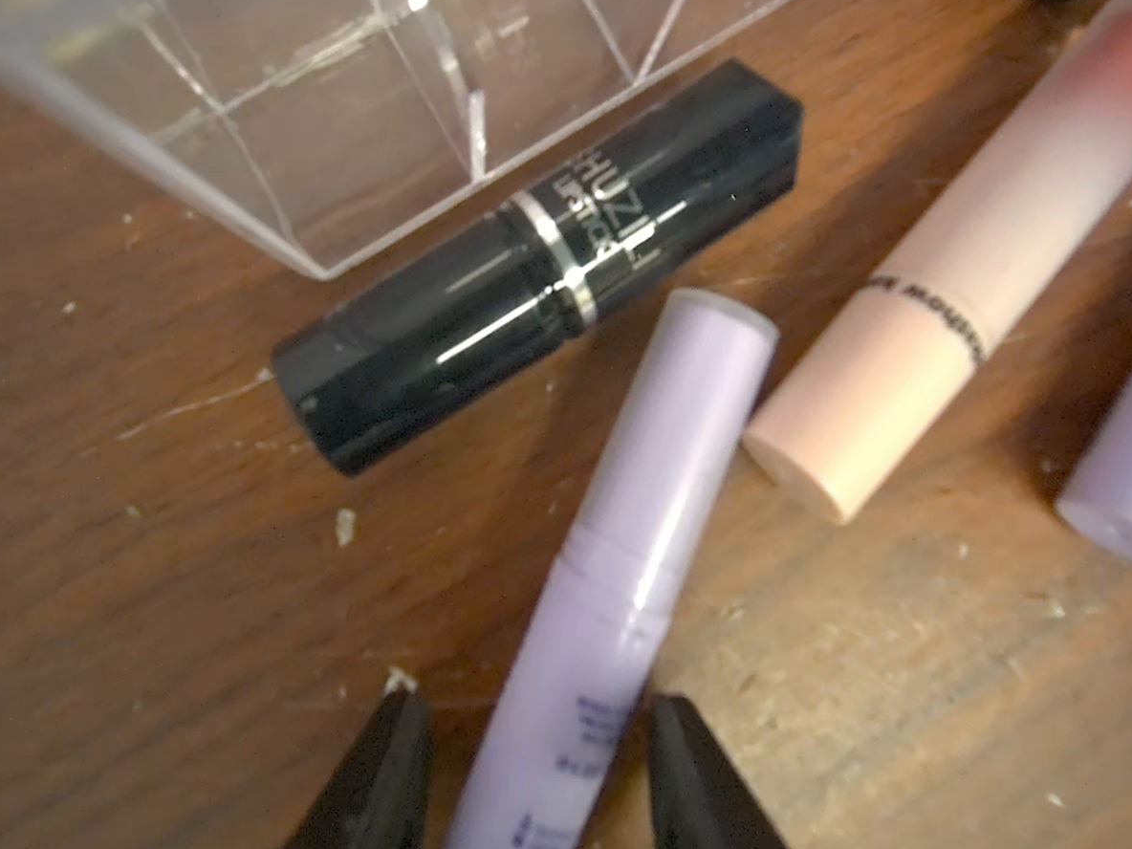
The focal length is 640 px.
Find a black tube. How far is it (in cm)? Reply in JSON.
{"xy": [583, 242], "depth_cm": 8.8}
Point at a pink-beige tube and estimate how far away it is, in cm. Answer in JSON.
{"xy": [953, 286], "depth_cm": 9.1}
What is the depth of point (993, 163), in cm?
9.9
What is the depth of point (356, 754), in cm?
7.8
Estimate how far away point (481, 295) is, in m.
0.09
